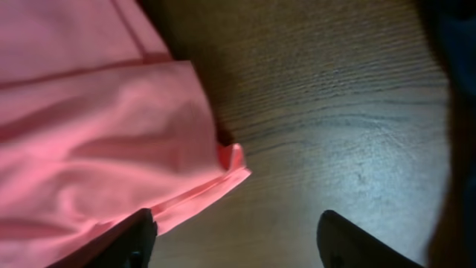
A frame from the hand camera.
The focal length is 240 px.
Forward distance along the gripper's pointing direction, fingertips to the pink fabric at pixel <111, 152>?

~5.4 cm

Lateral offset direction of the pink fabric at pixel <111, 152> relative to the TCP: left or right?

left

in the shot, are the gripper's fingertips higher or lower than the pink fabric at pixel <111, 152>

lower

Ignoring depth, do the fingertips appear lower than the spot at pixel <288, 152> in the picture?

yes

